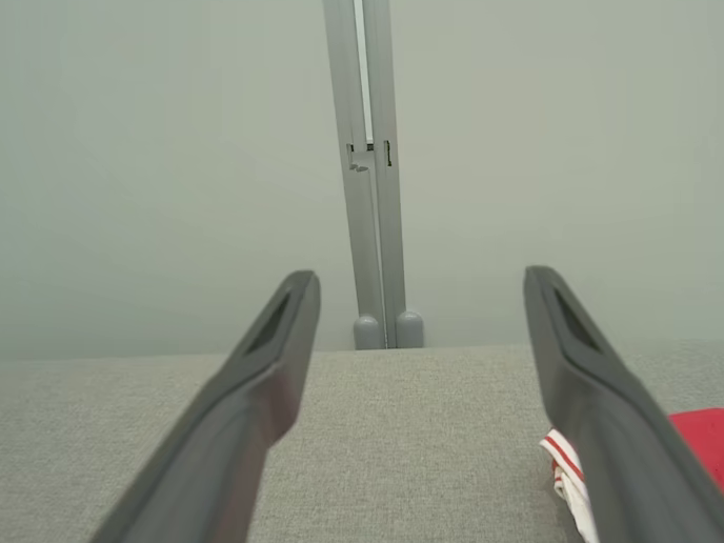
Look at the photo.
Relative to the camera, pixel [304, 329] sits at a depth of 9.8 cm.
From the viewpoint of this photo, pixel [441, 499] is 32.0 cm away.
Of pixel [301, 253] and pixel [339, 15], the camera is closer to pixel [339, 15].
The estimated depth of pixel [338, 181] from the camera is 70.8 cm.
The distance from pixel [301, 253] to pixel [695, 140] is 54.7 cm.
From the lens, pixel [695, 140] is about 62.6 cm away.
The range from the camera to pixel [549, 64] is 61.5 cm.
